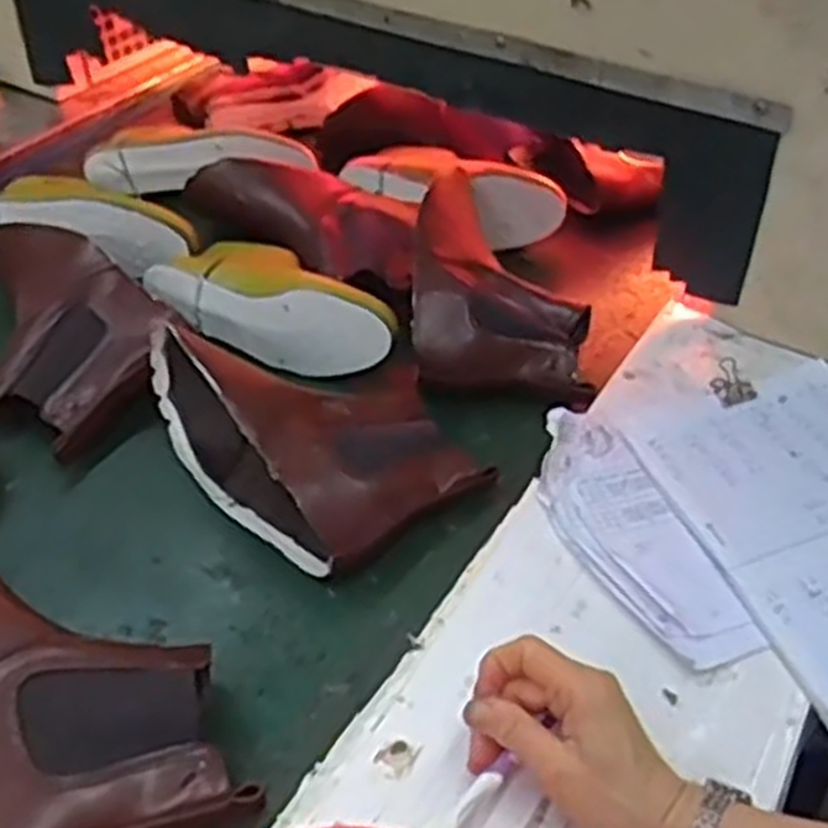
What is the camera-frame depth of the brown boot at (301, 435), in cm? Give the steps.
Edge pixels: (169, 317), (354, 568)
Actual size across the view ≈ 24.9 cm
Size in pixels = √((354 - 169)² + (568 - 317)²) = 312 px
Focal length ≈ 980 px
Distance = focal length · actual size / size in pixels = 980 · 24.9 / 312 = 78.2 cm
